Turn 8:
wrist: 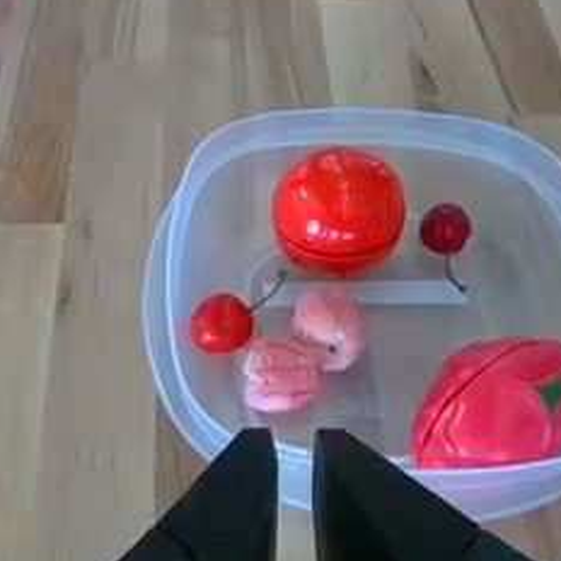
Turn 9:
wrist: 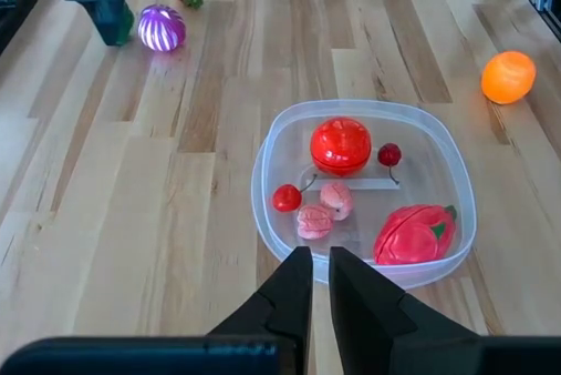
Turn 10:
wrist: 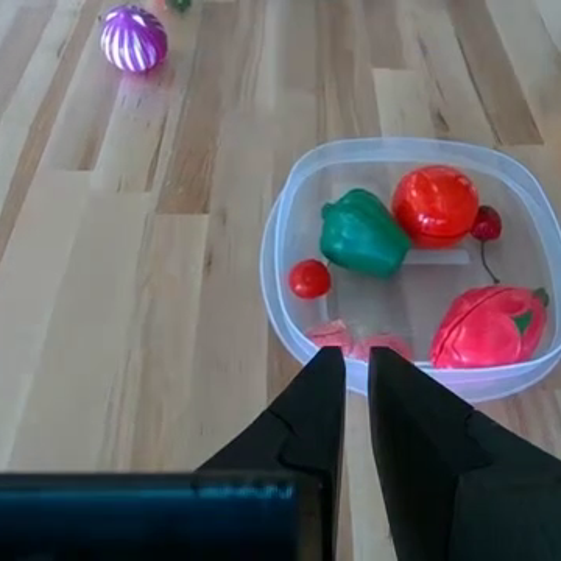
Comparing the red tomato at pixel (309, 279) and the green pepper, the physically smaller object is the red tomato.
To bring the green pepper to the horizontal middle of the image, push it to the left.
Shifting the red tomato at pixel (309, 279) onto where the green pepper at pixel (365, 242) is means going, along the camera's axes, 34 millimetres to the right, 22 millimetres up and 12 millimetres back.
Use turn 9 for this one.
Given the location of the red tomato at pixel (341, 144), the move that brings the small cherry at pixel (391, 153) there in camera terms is 51 millimetres to the left, 3 millimetres up and 34 millimetres back.
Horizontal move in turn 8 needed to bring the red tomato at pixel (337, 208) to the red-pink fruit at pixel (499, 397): right.
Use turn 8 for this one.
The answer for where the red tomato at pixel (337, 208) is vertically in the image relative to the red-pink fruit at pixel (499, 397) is up.
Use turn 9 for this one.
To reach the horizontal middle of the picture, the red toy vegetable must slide left.
